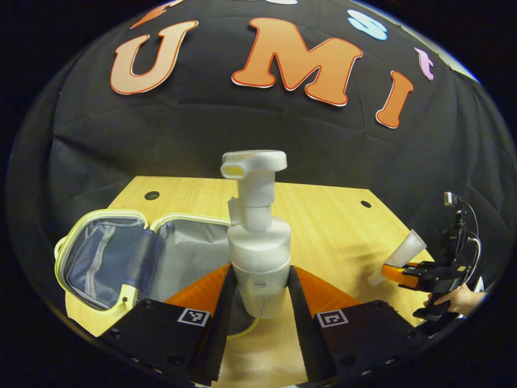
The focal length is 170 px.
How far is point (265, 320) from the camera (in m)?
0.246
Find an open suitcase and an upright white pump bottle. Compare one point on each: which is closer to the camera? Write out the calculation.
Open suitcase: pixel (134, 258), depth ≈ 24.5 cm
Upright white pump bottle: pixel (258, 237), depth ≈ 10.3 cm
Comparison: 10.3 < 24.5
Closer: upright white pump bottle
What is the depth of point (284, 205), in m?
0.595
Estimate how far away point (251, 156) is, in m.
0.084
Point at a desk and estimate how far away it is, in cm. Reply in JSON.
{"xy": [333, 226], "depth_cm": 52.2}
